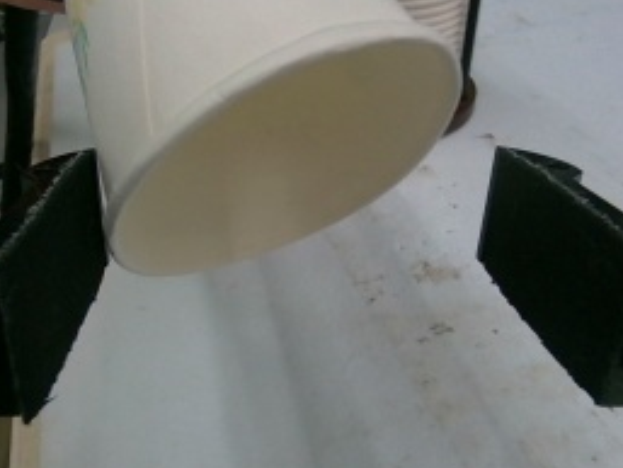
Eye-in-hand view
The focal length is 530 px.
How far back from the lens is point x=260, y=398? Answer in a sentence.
Along the camera's viewing axis, point x=260, y=398 is 20.3cm out.

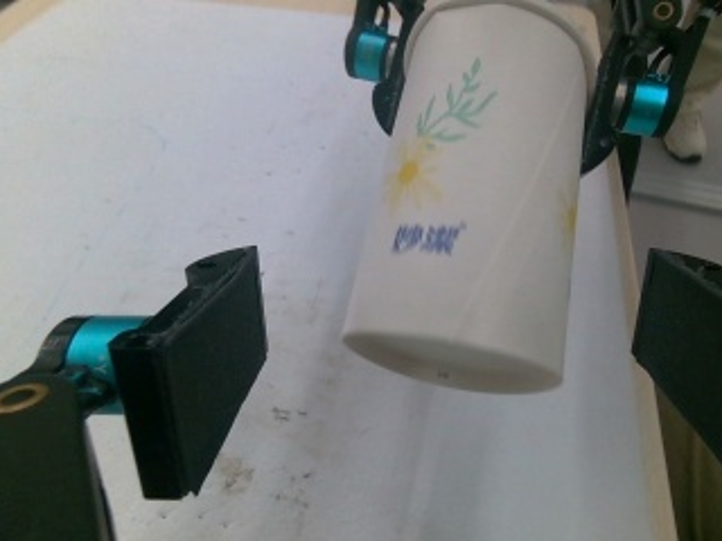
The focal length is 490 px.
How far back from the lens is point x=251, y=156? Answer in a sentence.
Along the camera's viewing axis, point x=251, y=156 is 34.1cm out.

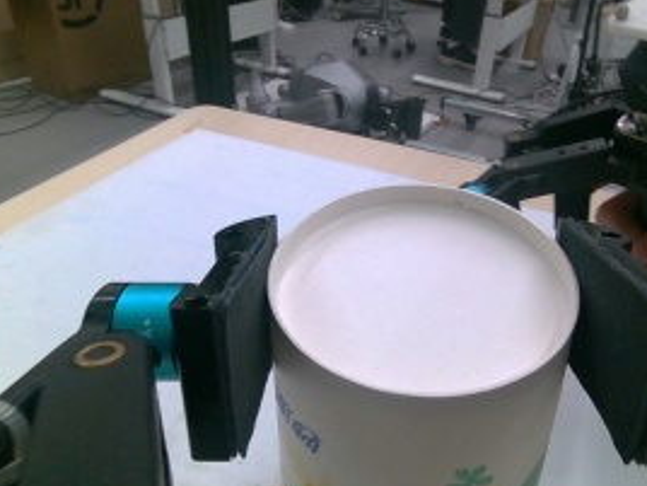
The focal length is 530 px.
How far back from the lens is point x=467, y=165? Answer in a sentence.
Along the camera's viewing axis, point x=467, y=165 is 58.6cm out.

